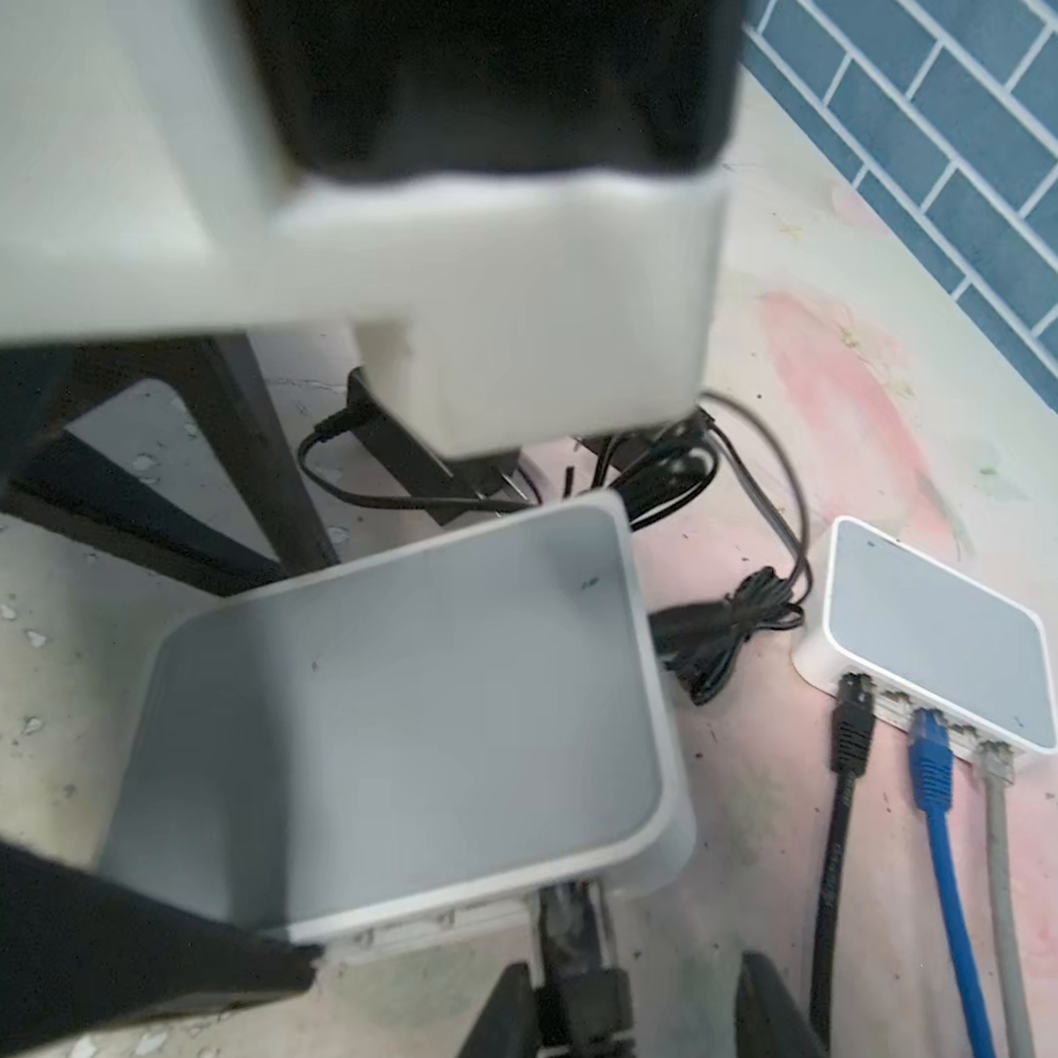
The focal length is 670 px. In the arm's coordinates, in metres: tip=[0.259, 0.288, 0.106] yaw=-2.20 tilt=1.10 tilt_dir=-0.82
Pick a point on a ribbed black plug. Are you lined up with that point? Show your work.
Ribbed black plug: pixel (583, 1036)
Where the gripper would land if lowered vertically: (615, 994)
Offset right in the picture ≈ -0.005 m
Offset up in the picture ≈ -0.005 m
Picture right, in the arm's axes = (cos(yaw), sin(yaw)) = (cos(-2.20), sin(-2.20)) = (-0.589, -0.808)
Picture up, in the arm's axes = (-sin(yaw), cos(yaw)) = (0.808, -0.589)
Move = offset right × picture right + offset up × picture up = -0.005 × (-0.589, -0.808) + (-0.005) × (0.808, -0.589) = (-0.001, 0.007) m
Target = tip + move = (0.259, 0.288) + (-0.001, 0.007) = (0.258, 0.295) m
Distance to move = √((-0.001)² + 0.007²) = 0.007 m
Lined up (within 0.02 m)? 0.007 < 0.02, so yes
